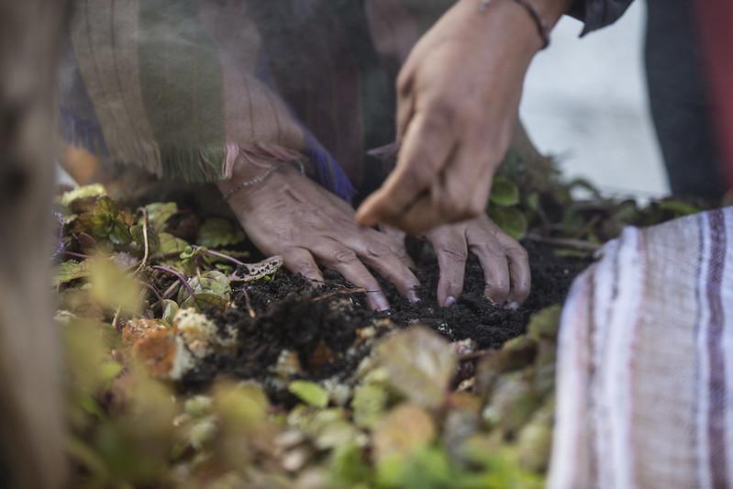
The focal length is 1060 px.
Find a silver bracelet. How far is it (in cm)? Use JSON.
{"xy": [262, 177], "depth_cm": 84.9}
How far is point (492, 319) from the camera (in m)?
0.75
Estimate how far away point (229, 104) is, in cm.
84.3
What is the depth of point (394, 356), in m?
0.58
